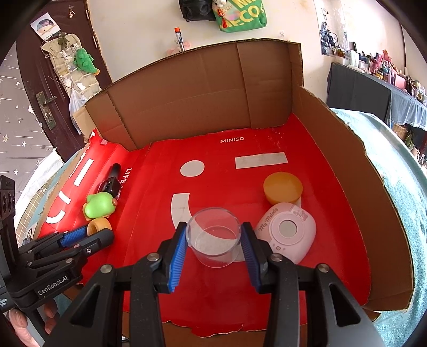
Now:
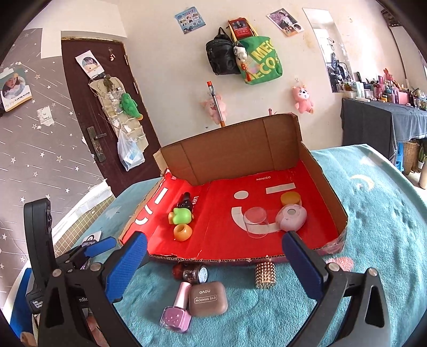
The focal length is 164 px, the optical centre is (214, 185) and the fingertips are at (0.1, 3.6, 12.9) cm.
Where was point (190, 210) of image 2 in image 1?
[114, 194]
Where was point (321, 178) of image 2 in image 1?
[356, 155]
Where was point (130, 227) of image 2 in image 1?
[41, 231]
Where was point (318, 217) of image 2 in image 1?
[336, 231]
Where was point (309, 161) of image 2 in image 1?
[319, 119]
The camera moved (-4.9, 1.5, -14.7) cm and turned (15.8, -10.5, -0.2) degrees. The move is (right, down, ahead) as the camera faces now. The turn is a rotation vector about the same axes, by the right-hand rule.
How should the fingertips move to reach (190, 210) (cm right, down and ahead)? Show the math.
Same point in image 1: (114, 194)
Lens distortion: too large to triangulate
Estimated depth ≈ 34.8 cm
Right of the camera = (x - centre x) · depth / focal length = (190 - 214) · 34.8 / 164 = -5.1 cm
Down from the camera = (y - centre y) · depth / focal length = (210 - 185) · 34.8 / 164 = 5.3 cm
From the fingertips = (right, down, depth) - fingertips = (-5.1, 5.3, 34.8) - (0.1, 3.6, 12.9) = (-5.2, 1.7, 21.9) cm
Between the fingers? no
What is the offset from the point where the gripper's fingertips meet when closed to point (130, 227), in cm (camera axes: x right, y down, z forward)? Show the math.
Same point in image 1: (41, 231)
Lens distortion: too large to triangulate
Estimated depth ≈ 28.7 cm
Right of the camera ≈ -16.6 cm
Down from the camera ≈ 8.3 cm
From the fingertips = (right, down, depth) - fingertips = (-16.6, 8.3, 28.7) - (0.1, 3.6, 12.9) = (-16.7, 4.7, 15.8) cm
Between the fingers? no
